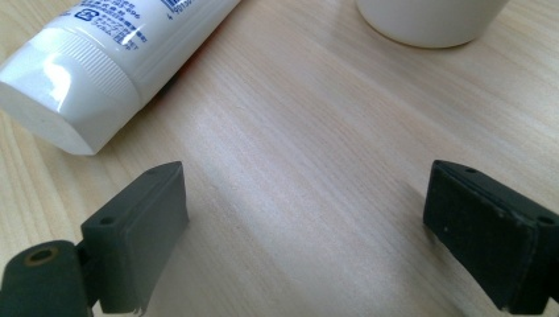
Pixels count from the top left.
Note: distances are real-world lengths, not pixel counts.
- Euclidean the spot at 330,223–the spot at 441,71: 9.3cm
- measured depth of the spot at 220,134: 11.9cm
- depth to the spot at 441,71: 13.5cm
- shallower of the spot at 228,94 and the spot at 330,223: the spot at 330,223
- the spot at 144,52 depth (from camera): 10.3cm
